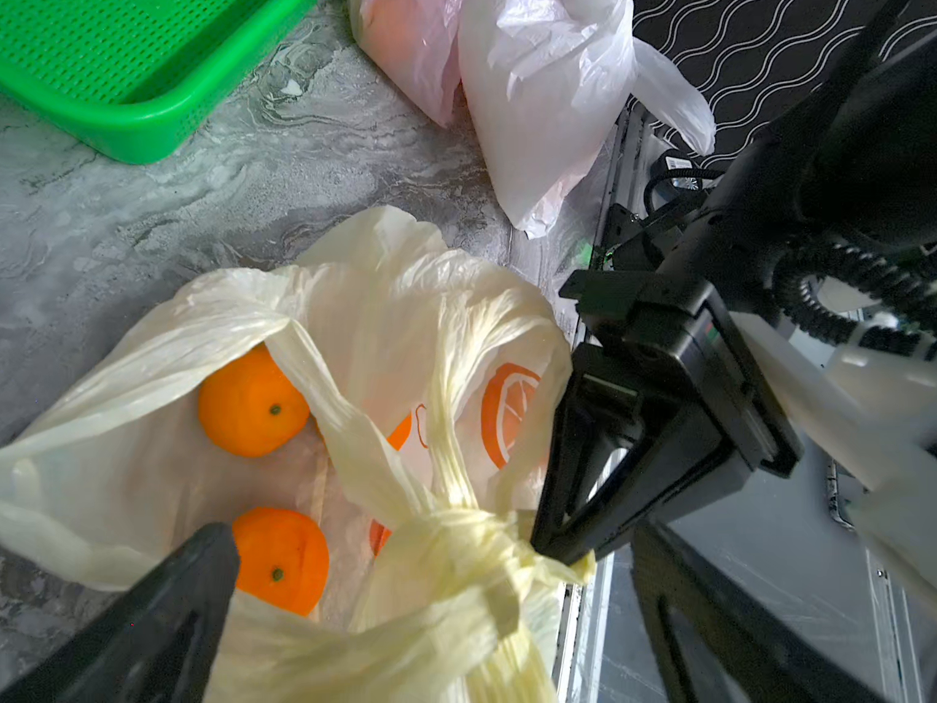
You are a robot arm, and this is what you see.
<question>If the gripper moves 20 cm in the direction it points, is it still short of the white plastic bag @ (552, 54), or not? Answer yes or no.</question>
<answer>Yes.</answer>
<question>If the gripper moves 20 cm in the direction it points, is it still short of the orange @ (253, 412), or not? Answer yes or no.</question>
<answer>No.</answer>
<question>To point directly at the white plastic bag @ (552, 54), which way does the arm need to shift in the wrist camera view, upward or downward? Tell me briefly.</question>
<answer>Up, as the camera sees it.</answer>
<question>You're trying to reach the orange @ (253, 412). Move left or right? Tell me briefly.</question>
<answer>Left, I think.</answer>
